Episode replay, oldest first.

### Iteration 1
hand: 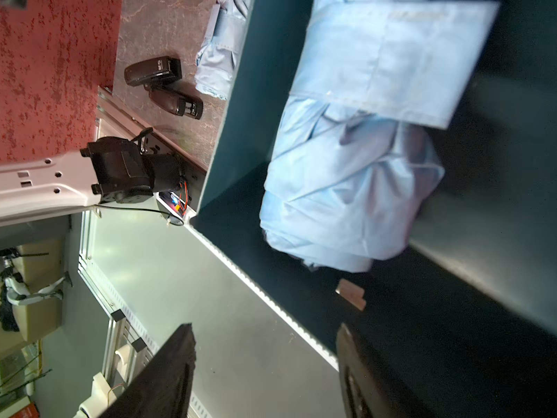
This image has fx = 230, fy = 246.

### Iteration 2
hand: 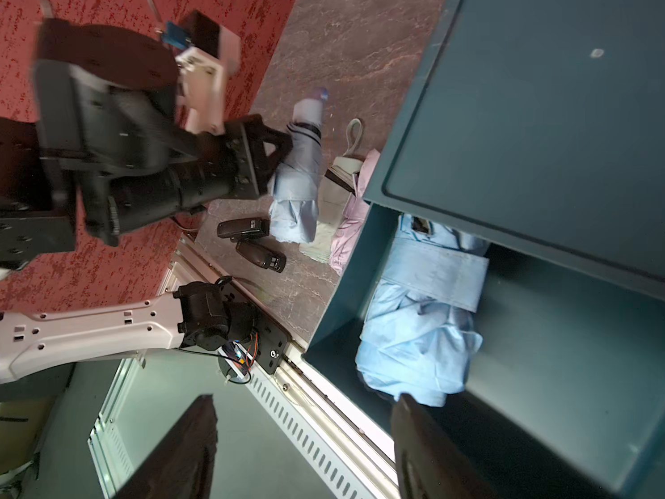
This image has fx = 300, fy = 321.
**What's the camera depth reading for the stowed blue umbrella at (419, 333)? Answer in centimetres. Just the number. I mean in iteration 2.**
19.8

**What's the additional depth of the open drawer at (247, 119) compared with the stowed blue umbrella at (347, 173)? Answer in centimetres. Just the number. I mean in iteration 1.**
3.4


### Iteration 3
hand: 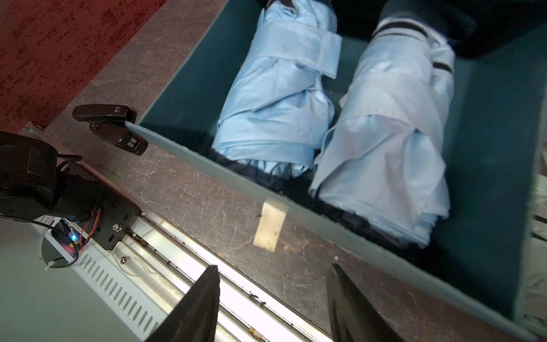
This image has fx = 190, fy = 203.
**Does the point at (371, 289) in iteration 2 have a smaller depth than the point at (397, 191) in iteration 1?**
No.

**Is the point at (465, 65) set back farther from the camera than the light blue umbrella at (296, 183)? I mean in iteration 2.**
No.

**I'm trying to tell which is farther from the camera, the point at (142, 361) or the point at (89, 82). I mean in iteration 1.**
point at (142, 361)

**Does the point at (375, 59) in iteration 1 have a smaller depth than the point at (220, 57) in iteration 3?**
Yes.

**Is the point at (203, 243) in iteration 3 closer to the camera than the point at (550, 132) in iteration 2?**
No.

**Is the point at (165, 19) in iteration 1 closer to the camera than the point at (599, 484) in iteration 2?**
No.

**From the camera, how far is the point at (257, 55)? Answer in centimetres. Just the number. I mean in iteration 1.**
10.6

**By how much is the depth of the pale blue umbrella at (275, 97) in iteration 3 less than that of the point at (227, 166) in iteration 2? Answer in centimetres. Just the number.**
14.6

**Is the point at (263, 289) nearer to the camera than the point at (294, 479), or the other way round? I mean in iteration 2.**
point at (294, 479)

